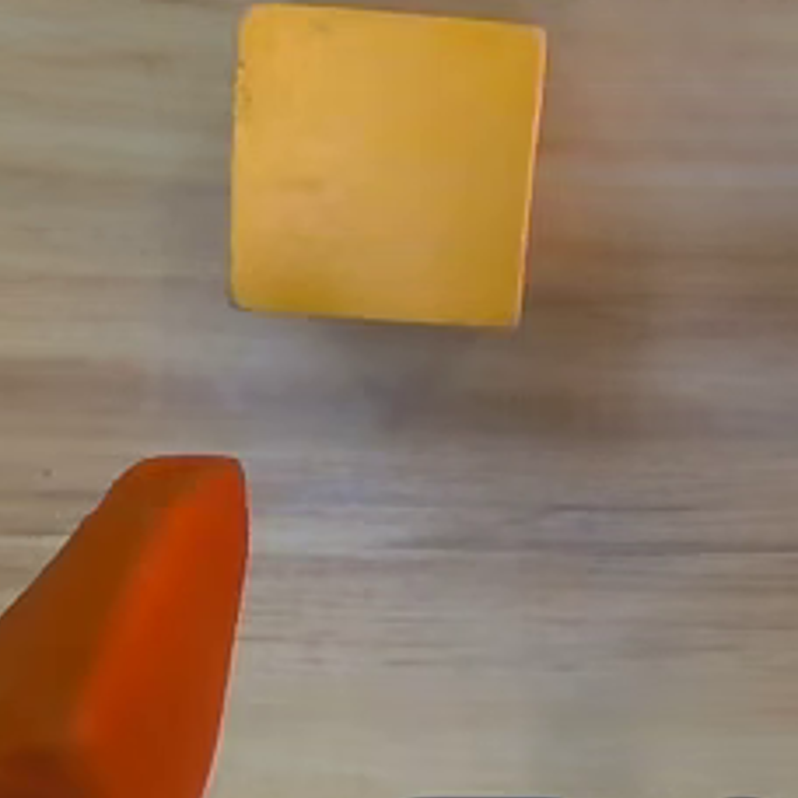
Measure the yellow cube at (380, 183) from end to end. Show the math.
Physical size ≈ 3.8 cm
Opposite edges: (370, 315), (394, 15)
Size in pixels = √((394 − 370)² + (315 − 15)²) = 301 px
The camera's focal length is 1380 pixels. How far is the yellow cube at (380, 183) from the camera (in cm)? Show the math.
Depth = focal length × physical size ÷ size in pixels = 1380 × 3.8 ÷ 301 = 17.4 cm
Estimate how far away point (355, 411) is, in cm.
22.5
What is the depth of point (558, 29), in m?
0.21
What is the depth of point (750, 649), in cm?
24.0
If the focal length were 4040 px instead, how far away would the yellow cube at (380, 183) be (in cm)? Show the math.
Depth = focal length × physical size ÷ size in pixels = 4040 × 3.8 ÷ 301 = 51.0 cm
